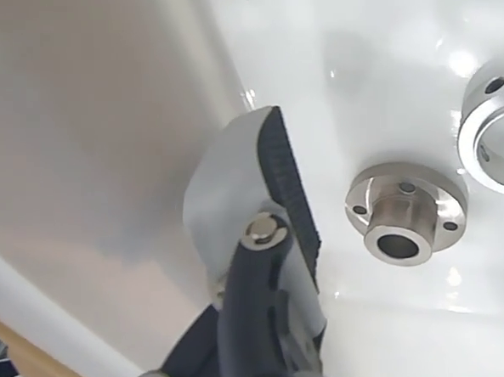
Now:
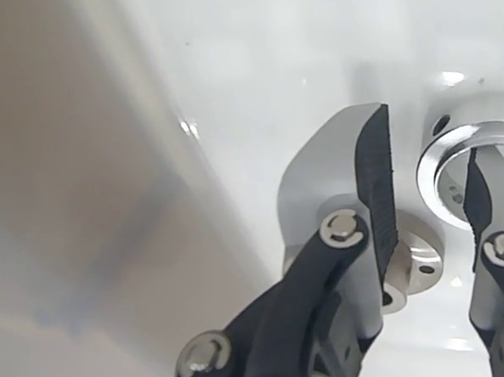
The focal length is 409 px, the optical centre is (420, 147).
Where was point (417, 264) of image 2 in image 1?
[442, 220]
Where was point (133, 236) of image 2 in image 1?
[183, 180]
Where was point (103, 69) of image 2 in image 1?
[167, 21]
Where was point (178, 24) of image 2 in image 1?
out of view
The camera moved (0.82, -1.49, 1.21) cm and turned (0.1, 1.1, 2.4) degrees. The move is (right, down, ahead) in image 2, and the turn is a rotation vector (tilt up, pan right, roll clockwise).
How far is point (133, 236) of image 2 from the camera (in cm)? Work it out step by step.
In image 1: (183, 180)
Lens distortion: too large to triangulate
Depth by eye ≈ 14.3 cm
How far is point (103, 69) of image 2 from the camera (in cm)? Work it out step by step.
In image 1: (167, 21)
Lens distortion: too large to triangulate
Depth by eye ≈ 12.5 cm
